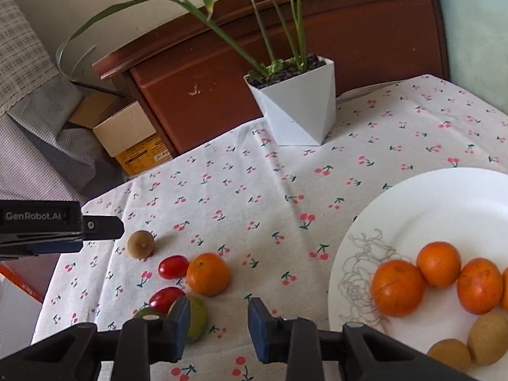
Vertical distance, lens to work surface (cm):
17.5
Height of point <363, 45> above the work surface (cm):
6.8
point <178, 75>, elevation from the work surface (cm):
10.8
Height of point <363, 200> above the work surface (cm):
0.0
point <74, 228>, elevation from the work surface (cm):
10.3
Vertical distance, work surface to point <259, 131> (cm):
0.0
